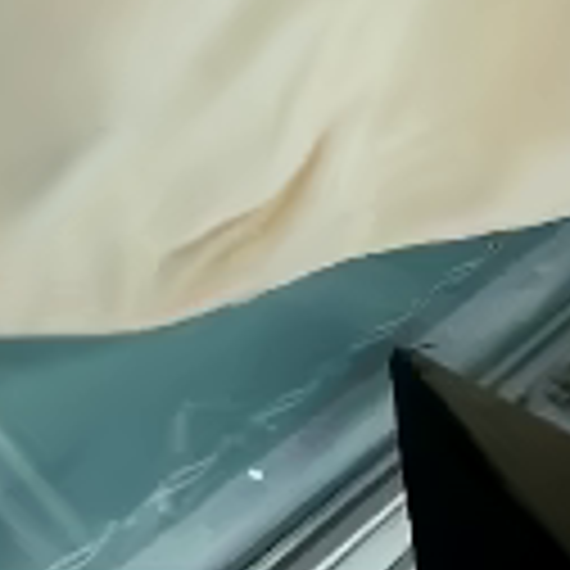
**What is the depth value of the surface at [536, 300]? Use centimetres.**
Its depth is about 40.0 cm.

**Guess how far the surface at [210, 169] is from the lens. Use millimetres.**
That's 208 mm.

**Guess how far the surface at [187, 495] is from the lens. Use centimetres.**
Looks like 28.0 cm.

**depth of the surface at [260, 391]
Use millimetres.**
I'd say 278 mm.

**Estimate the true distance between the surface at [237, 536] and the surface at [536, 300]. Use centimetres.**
Best guess: 14.7 cm.

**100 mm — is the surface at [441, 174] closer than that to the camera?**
No

